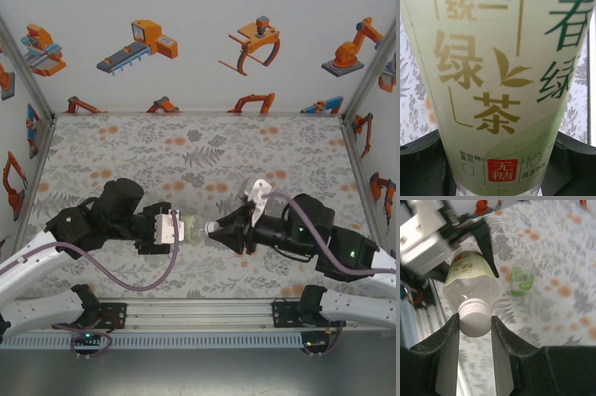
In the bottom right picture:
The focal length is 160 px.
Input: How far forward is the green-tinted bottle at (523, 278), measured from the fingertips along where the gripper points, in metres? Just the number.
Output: 0.227
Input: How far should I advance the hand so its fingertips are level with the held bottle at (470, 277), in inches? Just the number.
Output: 1.7
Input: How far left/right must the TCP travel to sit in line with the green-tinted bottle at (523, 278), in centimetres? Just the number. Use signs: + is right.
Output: 11.7
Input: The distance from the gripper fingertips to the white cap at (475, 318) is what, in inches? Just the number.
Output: 0.5
